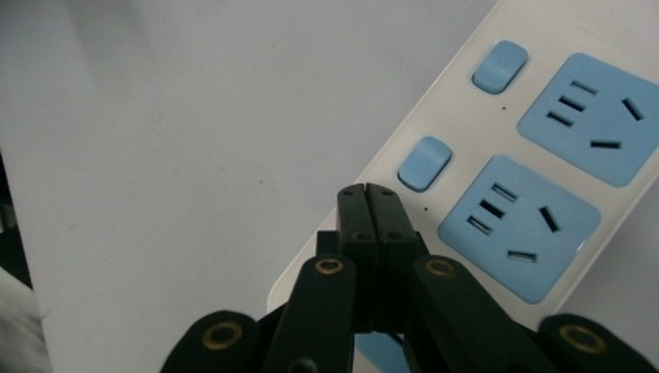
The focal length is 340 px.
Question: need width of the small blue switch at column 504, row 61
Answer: 1.1 centimeters

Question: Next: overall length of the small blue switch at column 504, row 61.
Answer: 1.9 centimeters

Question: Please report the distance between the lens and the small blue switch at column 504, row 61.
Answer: 11.1 centimeters

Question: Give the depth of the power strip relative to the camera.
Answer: 10.4 centimeters

